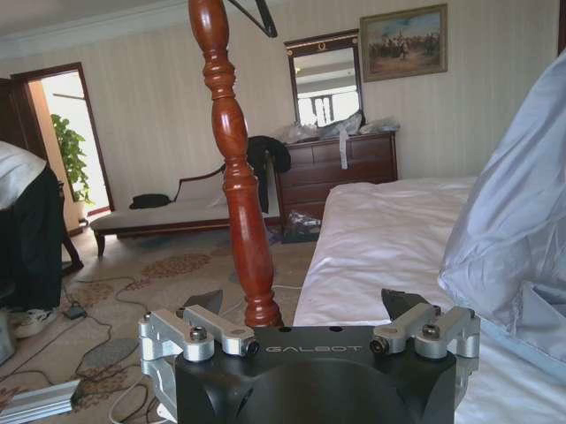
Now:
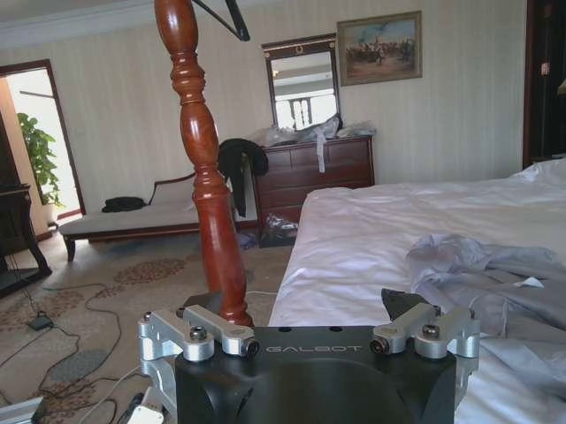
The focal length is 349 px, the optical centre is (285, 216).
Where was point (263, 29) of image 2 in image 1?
[286, 27]
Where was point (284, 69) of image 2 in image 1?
[306, 66]
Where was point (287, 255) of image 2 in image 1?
[311, 249]
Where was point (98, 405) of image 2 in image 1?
[130, 389]
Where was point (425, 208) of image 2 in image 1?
[451, 201]
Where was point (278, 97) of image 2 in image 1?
[300, 95]
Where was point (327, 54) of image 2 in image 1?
[350, 50]
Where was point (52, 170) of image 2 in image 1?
[83, 169]
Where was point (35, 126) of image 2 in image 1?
[67, 127]
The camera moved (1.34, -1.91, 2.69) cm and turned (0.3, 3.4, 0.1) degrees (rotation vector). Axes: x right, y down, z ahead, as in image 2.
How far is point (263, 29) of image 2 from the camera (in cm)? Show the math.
Same point in image 1: (286, 27)
Lens distortion: small
Corrected for the turn = (286, 27) rotated by (-0.3, -3.4, -0.1) degrees = (265, 29)
Parallax in x = 265 - 263 = 2 px, too small to triangulate
Depth ≈ 353.9 cm
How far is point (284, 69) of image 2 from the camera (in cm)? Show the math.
Same point in image 1: (306, 66)
Lens distortion: small
Corrected for the turn = (306, 66) rotated by (-0.3, -3.4, -0.1) degrees = (285, 68)
Parallax in x = 285 - 284 = 1 px, too small to triangulate
Depth ≈ 354.7 cm
